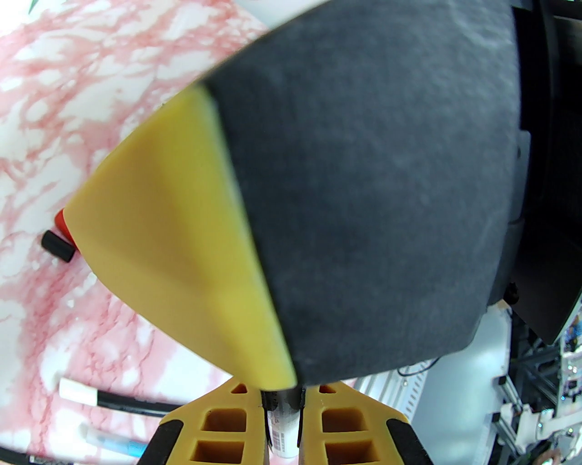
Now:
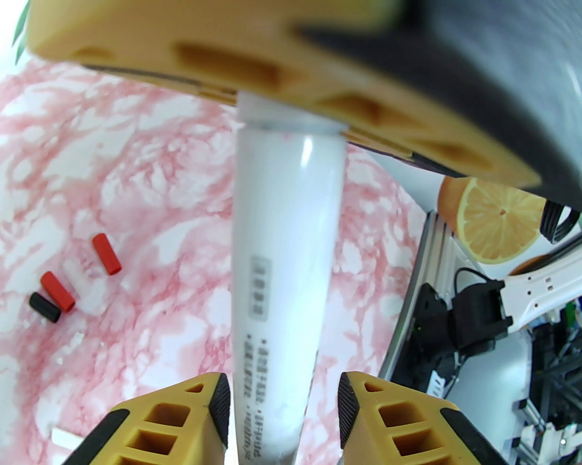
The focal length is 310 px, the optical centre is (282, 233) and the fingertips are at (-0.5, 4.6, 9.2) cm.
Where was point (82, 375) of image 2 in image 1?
[95, 319]
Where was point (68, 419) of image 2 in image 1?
[77, 368]
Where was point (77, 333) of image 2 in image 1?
[91, 273]
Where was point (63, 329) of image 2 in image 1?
[76, 270]
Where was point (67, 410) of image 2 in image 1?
[76, 358]
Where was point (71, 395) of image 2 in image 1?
[81, 341]
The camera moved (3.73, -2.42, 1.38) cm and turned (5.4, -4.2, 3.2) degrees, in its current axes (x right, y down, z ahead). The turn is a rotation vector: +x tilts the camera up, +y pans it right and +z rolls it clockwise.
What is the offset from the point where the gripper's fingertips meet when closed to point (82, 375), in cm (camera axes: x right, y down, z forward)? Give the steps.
Same point in image 1: (95, 319)
Lens distortion: too large to triangulate
Estimated depth: about 19.2 cm
Right of the camera: about -16.7 cm
Down from the camera: about 11.9 cm
From the fingertips = (right, down, depth) - fingertips = (-16.7, 11.9, 19.2) - (-0.5, 4.6, 9.2) = (-16.2, 7.3, 10.0) cm
Between the fingers? no
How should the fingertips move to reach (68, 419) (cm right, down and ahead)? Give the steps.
Same point in image 1: (77, 368)
Lens distortion: too large to triangulate
Estimated depth: about 16.4 cm
Right of the camera: about -17.8 cm
Down from the camera: about 15.4 cm
From the fingertips = (right, down, depth) - fingertips = (-17.8, 15.4, 16.4) - (-0.5, 4.6, 9.2) = (-17.3, 10.8, 7.2) cm
Between the fingers? no
